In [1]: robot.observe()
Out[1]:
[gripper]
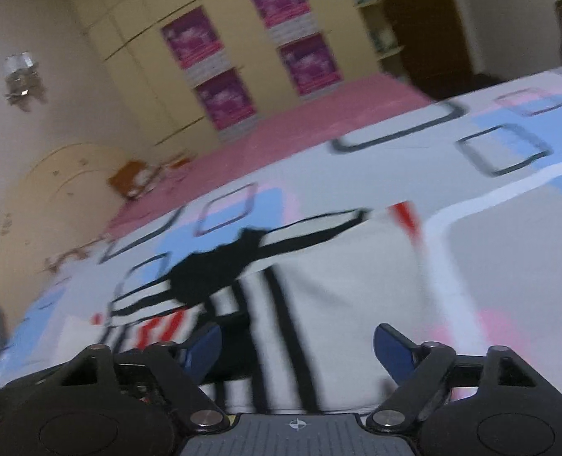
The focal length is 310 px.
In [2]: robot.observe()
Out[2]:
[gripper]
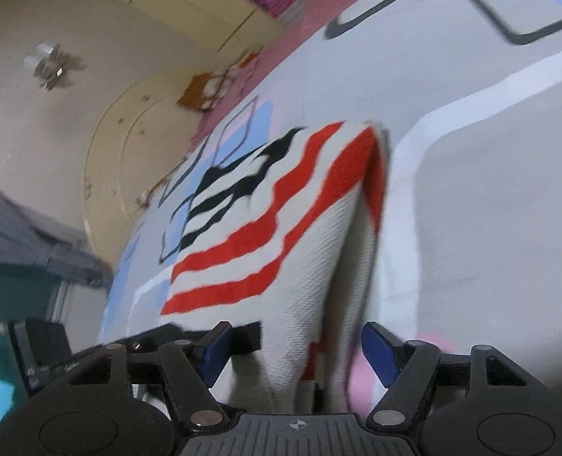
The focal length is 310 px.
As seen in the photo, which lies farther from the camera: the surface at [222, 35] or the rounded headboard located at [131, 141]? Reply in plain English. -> It would be the surface at [222, 35].
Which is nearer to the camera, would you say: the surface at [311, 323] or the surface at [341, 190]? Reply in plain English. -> The surface at [311, 323] is nearer the lens.
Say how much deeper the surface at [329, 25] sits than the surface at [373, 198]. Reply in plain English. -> Estimated 21 cm.
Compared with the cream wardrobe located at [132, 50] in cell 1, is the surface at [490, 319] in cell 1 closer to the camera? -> Yes.
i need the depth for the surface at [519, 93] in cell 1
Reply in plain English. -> Estimated at 42 cm.
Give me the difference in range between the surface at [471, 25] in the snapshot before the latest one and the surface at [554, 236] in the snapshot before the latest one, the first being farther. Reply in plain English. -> Something like 197 cm.
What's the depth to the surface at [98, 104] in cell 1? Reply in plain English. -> Its depth is about 189 cm.
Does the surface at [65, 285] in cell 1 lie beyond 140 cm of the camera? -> No.
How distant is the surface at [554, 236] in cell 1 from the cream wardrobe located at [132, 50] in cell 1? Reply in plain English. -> I get 271 cm.
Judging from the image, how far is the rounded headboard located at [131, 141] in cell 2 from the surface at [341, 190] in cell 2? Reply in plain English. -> My estimate is 169 cm.
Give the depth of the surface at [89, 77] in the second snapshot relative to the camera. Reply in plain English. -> About 151 cm from the camera.
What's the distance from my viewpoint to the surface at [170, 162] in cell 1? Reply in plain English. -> It's roughly 231 cm from the lens.
